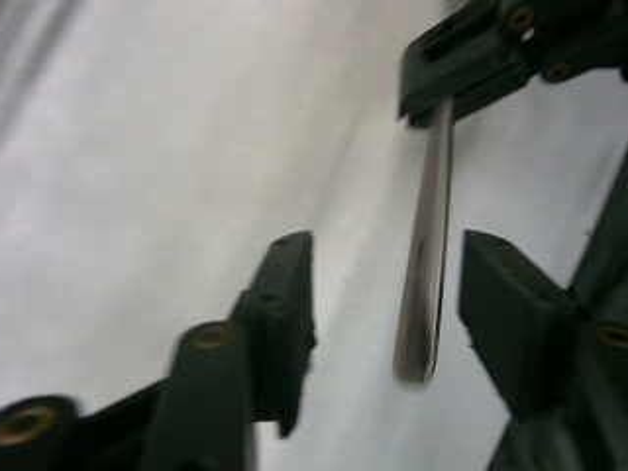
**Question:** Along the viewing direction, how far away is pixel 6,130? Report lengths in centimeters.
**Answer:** 18

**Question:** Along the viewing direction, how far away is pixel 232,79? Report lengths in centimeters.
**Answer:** 18

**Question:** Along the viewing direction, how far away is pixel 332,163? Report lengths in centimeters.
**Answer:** 18

